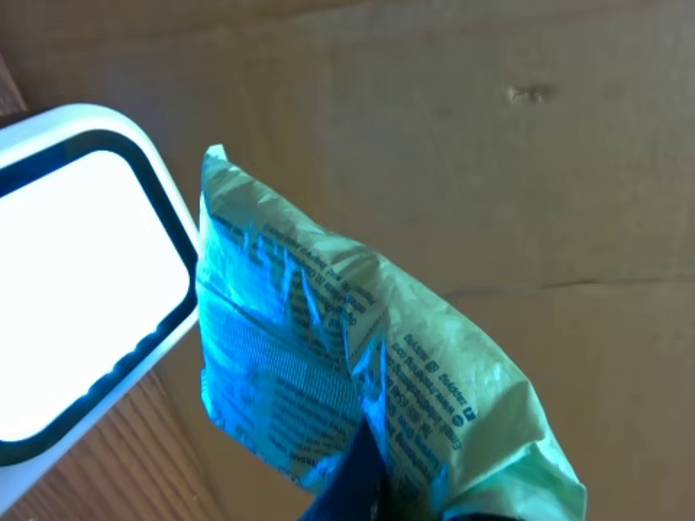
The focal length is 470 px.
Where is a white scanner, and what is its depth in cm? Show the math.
Location: (60, 290)
Edges: (77, 104), (77, 439)
Apparent span = 439 - 104 = 335 px
Physical span ≈ 9.7 cm
Depth = focal length × physical span / apparent span = 470 × 9.7 / 335 = 13.6 cm
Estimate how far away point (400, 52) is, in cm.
20.3
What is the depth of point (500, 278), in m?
0.245
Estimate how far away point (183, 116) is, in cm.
22.2
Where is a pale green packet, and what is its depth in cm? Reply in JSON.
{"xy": [369, 384], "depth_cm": 8.3}
